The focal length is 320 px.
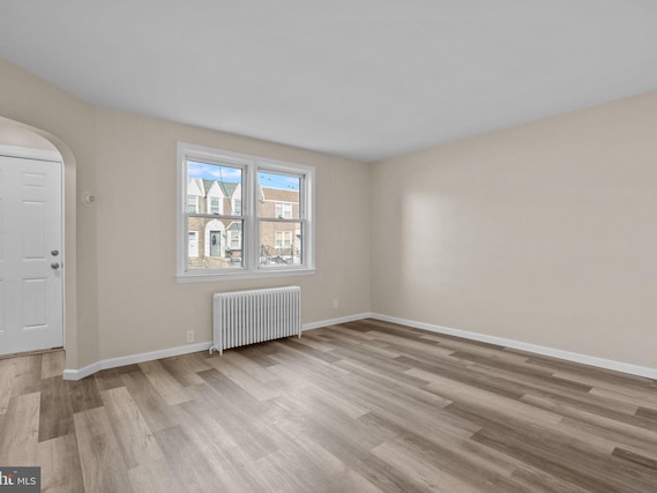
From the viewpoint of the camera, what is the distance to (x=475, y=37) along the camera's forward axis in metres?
2.16

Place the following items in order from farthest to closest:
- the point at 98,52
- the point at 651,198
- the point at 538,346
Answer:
the point at 538,346, the point at 651,198, the point at 98,52

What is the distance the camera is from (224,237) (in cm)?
412

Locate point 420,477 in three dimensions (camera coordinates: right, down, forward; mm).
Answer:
(499, 1247, 1728)

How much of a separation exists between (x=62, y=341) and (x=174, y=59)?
11.7 feet

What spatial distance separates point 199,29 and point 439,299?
162 inches

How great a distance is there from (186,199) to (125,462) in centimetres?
270

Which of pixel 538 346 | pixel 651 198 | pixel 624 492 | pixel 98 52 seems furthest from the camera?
pixel 538 346

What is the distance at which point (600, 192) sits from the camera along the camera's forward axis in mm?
3215

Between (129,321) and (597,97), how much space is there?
16.9 feet

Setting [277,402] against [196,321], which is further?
[196,321]

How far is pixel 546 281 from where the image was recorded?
3.58 metres

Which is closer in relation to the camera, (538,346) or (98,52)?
(98,52)

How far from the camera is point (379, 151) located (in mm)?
4867

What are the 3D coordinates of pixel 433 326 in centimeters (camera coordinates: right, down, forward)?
(153, 116, 466)

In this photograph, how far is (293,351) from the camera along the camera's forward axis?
382cm

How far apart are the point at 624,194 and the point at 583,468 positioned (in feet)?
8.55

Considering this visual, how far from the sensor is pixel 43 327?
3.75 m

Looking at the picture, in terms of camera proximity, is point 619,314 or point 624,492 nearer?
point 624,492

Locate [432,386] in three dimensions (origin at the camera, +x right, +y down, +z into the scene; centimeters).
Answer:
(93, 124, 285)

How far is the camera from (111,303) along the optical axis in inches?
129

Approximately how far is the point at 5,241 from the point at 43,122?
1687 mm

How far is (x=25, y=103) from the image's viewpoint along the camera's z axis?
2.58m
